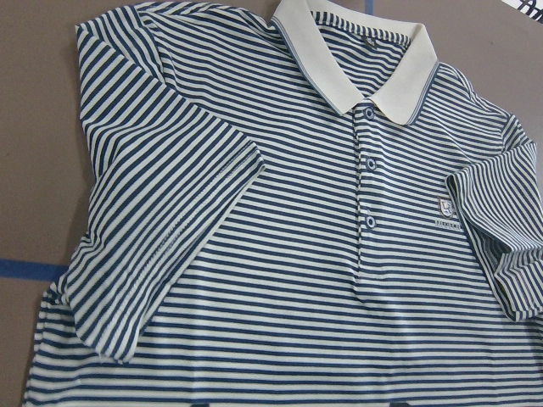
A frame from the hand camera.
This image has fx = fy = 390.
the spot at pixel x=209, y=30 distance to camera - 305 mm
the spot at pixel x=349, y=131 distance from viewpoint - 344 mm
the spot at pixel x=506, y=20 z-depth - 492 mm
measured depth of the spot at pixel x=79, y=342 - 227 mm
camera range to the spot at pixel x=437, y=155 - 389 mm
